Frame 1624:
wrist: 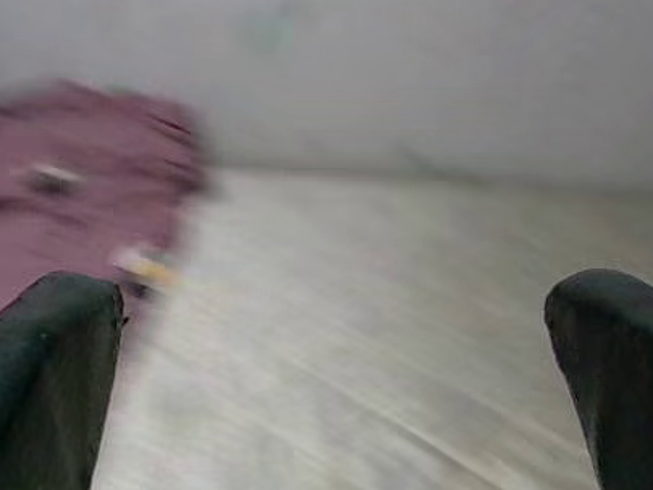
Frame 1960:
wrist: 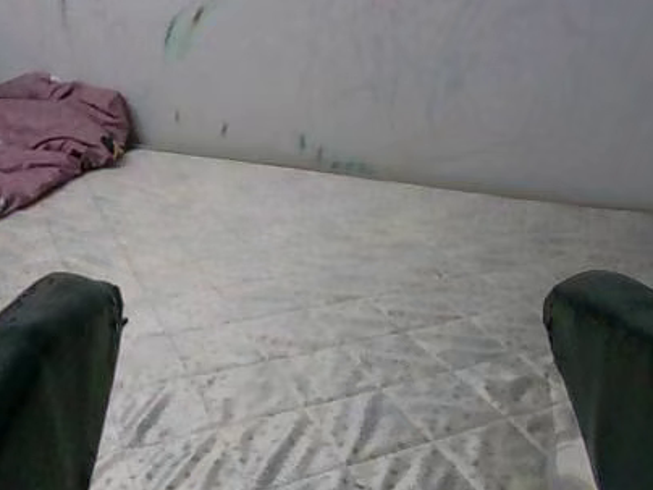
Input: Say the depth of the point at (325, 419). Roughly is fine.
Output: About 67 cm.
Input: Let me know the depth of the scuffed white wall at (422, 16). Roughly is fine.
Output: About 120 cm.
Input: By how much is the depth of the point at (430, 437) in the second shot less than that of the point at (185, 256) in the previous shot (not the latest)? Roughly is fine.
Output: 26 cm.
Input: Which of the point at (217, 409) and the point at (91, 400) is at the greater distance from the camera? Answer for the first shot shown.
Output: The point at (217, 409).
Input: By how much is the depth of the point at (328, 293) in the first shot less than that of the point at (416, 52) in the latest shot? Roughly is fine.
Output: 37 cm.
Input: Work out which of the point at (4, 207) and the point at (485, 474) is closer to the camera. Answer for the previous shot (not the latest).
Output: The point at (485, 474).
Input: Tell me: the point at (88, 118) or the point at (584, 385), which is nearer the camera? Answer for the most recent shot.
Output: The point at (584, 385).
